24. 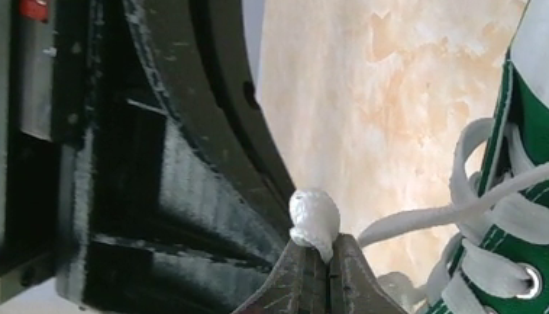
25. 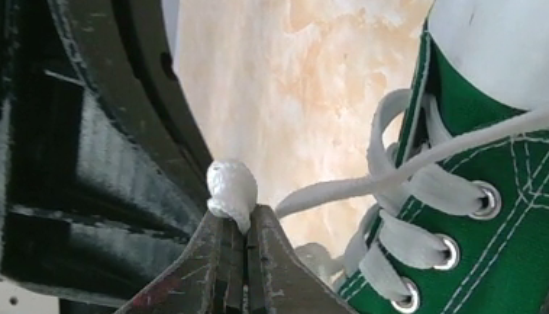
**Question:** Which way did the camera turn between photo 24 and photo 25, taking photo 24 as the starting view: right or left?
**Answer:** right

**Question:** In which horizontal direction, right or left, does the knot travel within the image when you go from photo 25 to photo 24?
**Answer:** right

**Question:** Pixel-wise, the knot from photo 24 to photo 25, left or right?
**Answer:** left

